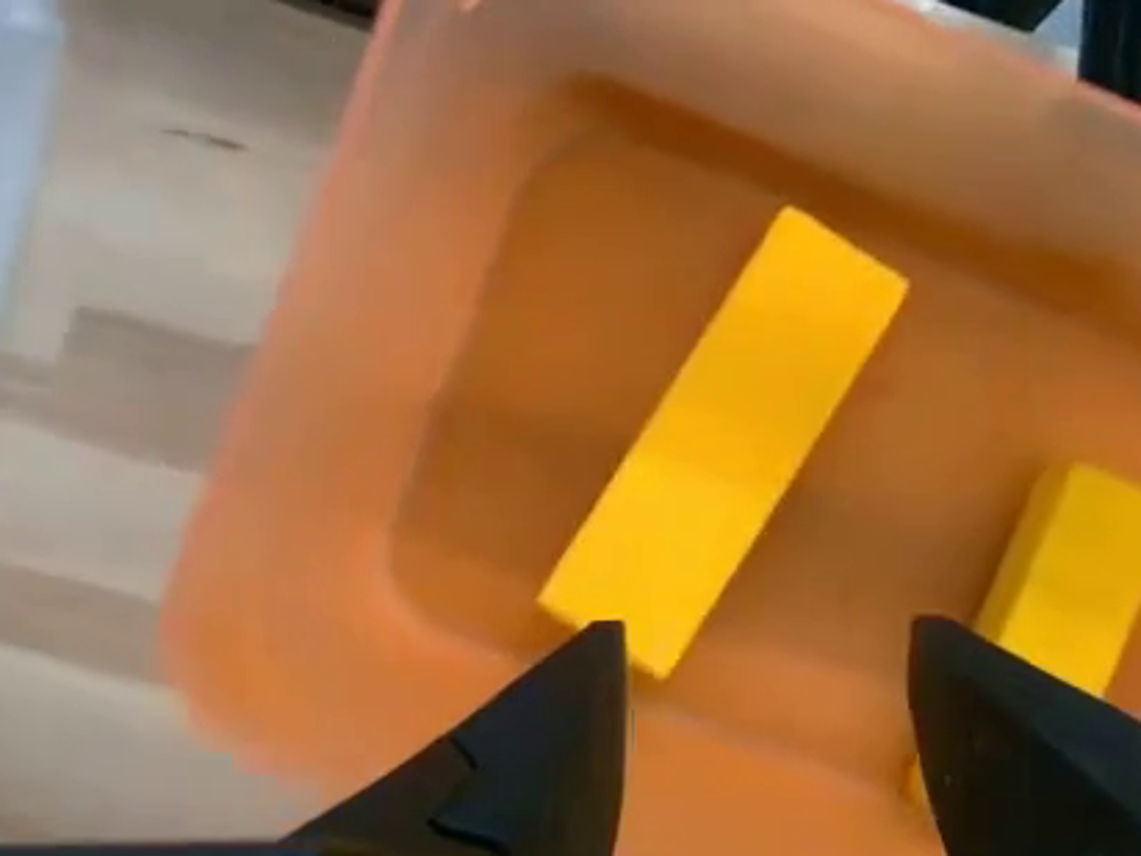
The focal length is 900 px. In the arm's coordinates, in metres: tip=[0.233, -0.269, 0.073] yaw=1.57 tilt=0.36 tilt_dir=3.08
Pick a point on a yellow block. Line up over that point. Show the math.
Yellow block: pixel (685, 508)
Where the gripper would land: (733, 588)
Gap right in the picture ≈ -0.011 m
Gap up in the picture ≈ 0.017 m
Picture right, in the arm's axes = (cos(yaw), sin(yaw)) = (cos(1.57), sin(1.57)) = (0.001, 1.000)
Picture up, in the arm's axes = (-sin(yaw), cos(yaw)) = (-1.000, 0.001)
Move = gap right × picture right + gap up × picture up = -0.011 × (0.001, 1.000) + 0.017 × (-1.000, 0.001) = (-0.017, -0.011) m
New position = tip + move = (0.233, -0.269) + (-0.017, -0.011) = (0.216, -0.280) m
Distance to move = √((-0.017)² + (-0.011)²) = 0.02025 m
Already lined up (within 0.02 m)? 0.02025 ≥ 0.02, so no
